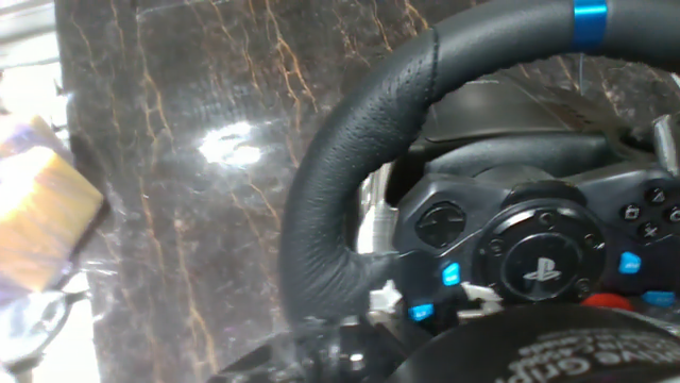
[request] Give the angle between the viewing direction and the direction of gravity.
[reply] 22°.
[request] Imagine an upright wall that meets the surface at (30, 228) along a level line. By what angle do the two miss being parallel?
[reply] 7°.
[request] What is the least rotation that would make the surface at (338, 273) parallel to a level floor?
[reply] 42°.
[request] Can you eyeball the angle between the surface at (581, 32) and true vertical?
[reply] 29°.
